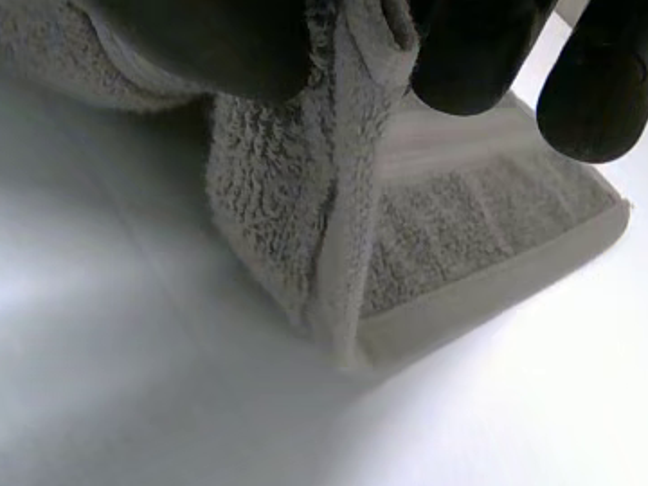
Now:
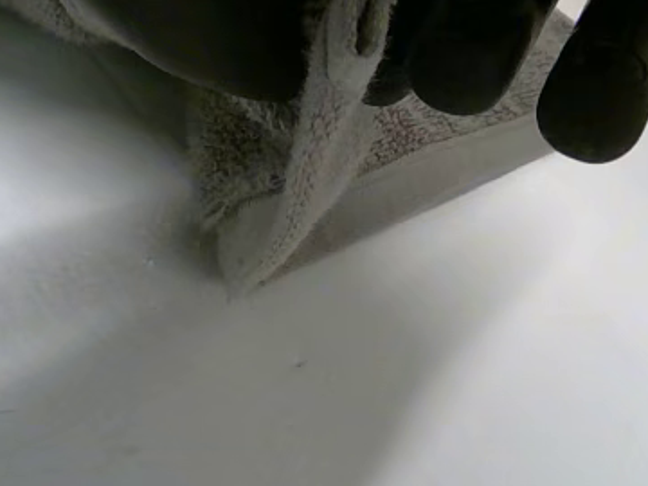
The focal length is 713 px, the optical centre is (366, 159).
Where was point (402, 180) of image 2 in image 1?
[393, 328]
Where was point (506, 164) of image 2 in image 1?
[494, 306]
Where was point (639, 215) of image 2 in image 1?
[620, 356]
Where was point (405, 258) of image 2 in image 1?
[390, 412]
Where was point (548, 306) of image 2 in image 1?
[523, 461]
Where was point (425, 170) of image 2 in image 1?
[416, 315]
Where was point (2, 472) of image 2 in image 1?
out of view
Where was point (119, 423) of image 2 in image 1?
out of view
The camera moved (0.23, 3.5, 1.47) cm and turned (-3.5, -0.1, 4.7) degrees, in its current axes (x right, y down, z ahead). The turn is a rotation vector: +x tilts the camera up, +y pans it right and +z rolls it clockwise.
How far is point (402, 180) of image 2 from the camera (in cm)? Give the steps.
Match in image 1: (393, 328)
Lens distortion: small
Corrected for the turn = (393, 328) rotated by (3.5, 0.1, -4.7) degrees = (406, 280)
Disparity in y = 280 - 180 = 100 px
Pixels from centre = 280 - 159 = 121 px
Depth = (focal length * move down - pixels from centre * move ahead) / disparity = (713 * 3.5 - 121 * 1.47) / 100 = (2495.5 - 177.87) / 100 = 2317.63 / 100 = 23.2 cm
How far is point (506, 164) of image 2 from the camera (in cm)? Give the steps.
Match in image 1: (494, 306)
Lens distortion: small
Corrected for the turn = (494, 306) rotated by (3.5, 0.1, -4.7) degrees = (504, 250)
Disparity in y = 250 - 164 = 86 px
Pixels from centre = 250 - 159 = 91 px
Depth = (focal length * move down - pixels from centre * move ahead) / disparity = (713 * 3.5 - 91 * 1.47) / 86 = (2495.5 - 133.77) / 86 = 2361.73 / 86 = 27.5 cm
